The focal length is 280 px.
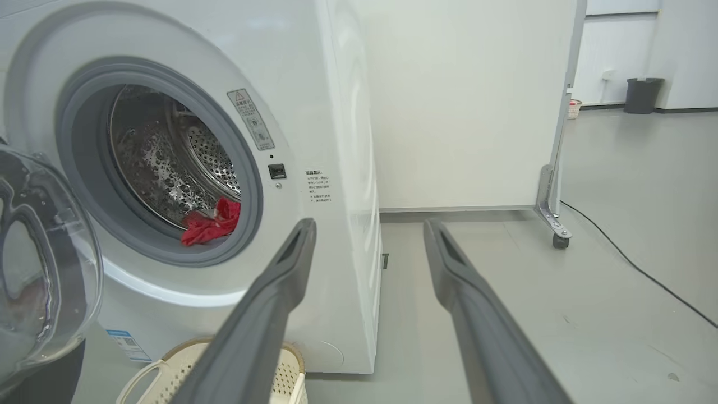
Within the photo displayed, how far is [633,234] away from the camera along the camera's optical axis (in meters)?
0.88

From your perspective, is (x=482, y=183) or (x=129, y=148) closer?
(x=129, y=148)

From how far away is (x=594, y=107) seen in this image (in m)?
2.78

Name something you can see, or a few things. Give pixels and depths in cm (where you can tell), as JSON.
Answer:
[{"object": "cable", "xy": [633, 264]}, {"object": "dark bin", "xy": [642, 95], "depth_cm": 241.7}]

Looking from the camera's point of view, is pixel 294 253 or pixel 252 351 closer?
pixel 252 351

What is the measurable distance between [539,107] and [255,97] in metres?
0.88

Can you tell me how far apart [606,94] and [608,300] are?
122.62 inches

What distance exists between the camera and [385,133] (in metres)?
0.93

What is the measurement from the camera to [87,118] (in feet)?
1.29

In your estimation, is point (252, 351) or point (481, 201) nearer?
point (252, 351)

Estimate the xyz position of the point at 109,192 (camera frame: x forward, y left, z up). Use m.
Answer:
(0.467, 0.438, 0.051)

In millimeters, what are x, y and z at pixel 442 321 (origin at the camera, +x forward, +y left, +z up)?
(681, -211, -251)

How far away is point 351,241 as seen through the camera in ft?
1.31

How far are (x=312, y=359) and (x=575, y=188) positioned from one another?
136.7 centimetres

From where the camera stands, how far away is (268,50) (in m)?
0.29

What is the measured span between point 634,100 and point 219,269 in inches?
147.16

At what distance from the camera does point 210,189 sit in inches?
29.67

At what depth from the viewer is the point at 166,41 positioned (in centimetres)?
30.8
